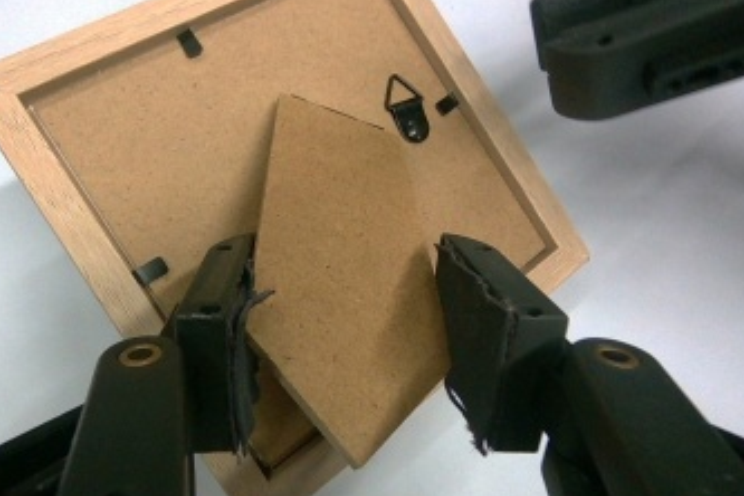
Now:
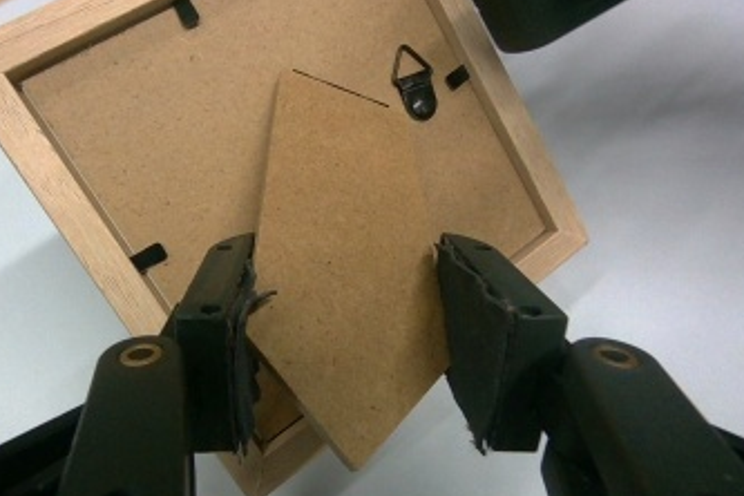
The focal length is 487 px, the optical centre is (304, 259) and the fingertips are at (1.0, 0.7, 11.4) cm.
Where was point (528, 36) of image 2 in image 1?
[591, 109]
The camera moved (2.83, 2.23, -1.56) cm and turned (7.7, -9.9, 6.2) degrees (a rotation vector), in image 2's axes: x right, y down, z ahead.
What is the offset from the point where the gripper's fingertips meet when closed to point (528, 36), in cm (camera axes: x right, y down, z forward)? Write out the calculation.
Match in image 1: (591, 109)
Lens distortion: small
With the camera's turn undone = (591, 109) rotated by (-7.7, 9.9, -6.2) degrees = (687, 127)
Disparity in x = 687 - 528 = 159 px
Pixels from centre = 687 - 304 = 383 px
Depth = (focal length * move right - pixels from centre * move ahead) / disparity = (487 * 2.83 - 383 * (-1.56)) / 159 = (1378.21 - (-597.48)) / 159 = 1975.69 / 159 = 12.4 cm
Right of the camera = (x - centre x) * depth / focal length = (528 - 304) * 12.4 / 487 = 5.7 cm
Down from the camera = (y - centre y) * depth / focal length = (36 - 259) * 12.4 / 487 = -5.7 cm
From the fingertips = (right, down, depth) - fingertips = (5.7, -5.7, 12.4) - (1.0, 0.7, 11.4) = (4.7, -6.4, 1.0) cm
Between the fingers? no
